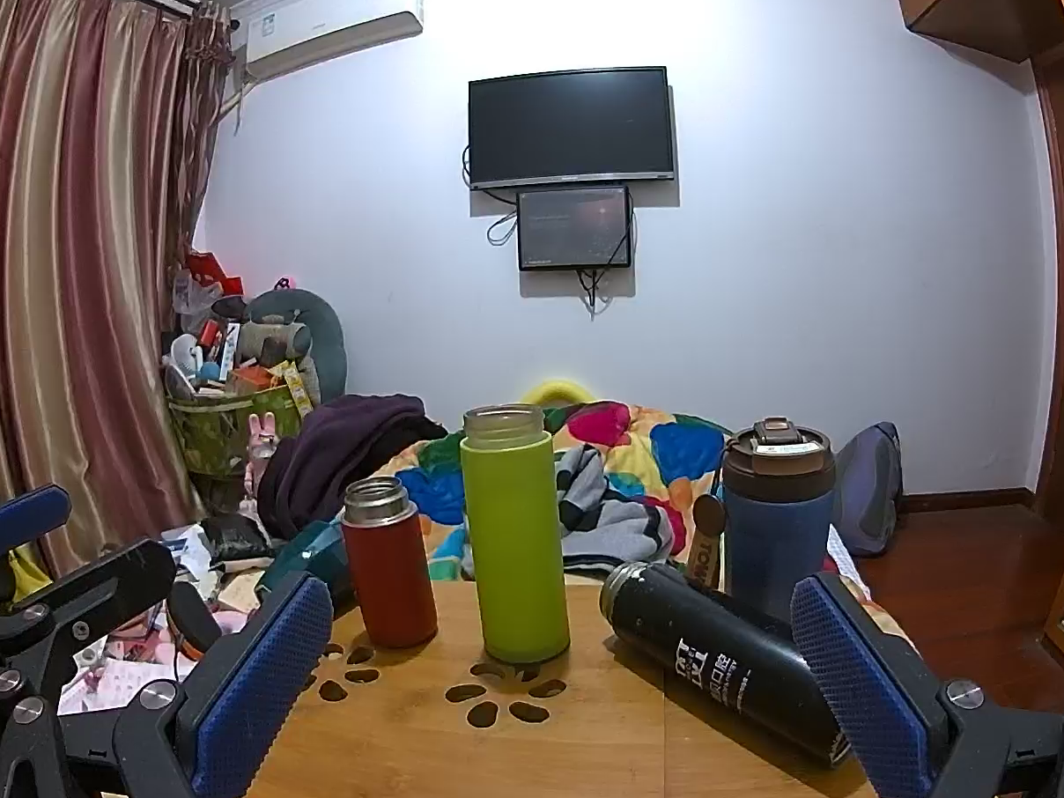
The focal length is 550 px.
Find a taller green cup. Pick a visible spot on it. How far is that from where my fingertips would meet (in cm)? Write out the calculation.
Where the fingertips would meet: pixel (563, 575), depth: about 12.9 cm
Taller green cup: pixel (509, 470), depth: about 33.8 cm
Ahead = object depth - fingertip depth = 33.8 - 12.9 = 20.9 cm
Right of the fingertips: about -3.2 cm
Down from the fingertips: about -0.8 cm
Distance = sqrt(ahead^2 + right^2 + down^2) = sqrt(20.9^2 + (-3.2)^2 + (-0.8)^2) = 21.2 cm
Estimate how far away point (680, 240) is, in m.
1.851
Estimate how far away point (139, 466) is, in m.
1.564
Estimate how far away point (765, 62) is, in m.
1.615
